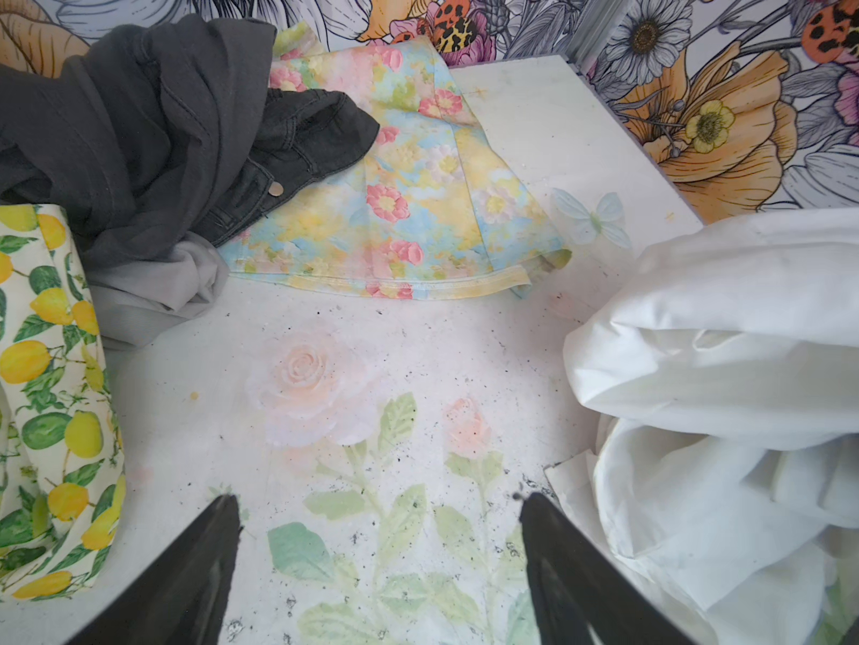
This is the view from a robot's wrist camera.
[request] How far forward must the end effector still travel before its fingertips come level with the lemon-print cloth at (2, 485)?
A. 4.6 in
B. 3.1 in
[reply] B. 3.1 in
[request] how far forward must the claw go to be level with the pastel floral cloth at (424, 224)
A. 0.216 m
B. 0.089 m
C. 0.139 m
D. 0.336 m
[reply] D. 0.336 m
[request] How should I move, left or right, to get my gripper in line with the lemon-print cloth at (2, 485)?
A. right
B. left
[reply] B. left
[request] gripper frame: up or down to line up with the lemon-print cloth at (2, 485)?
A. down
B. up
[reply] A. down
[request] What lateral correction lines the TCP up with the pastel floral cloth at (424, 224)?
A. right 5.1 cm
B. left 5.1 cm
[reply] A. right 5.1 cm
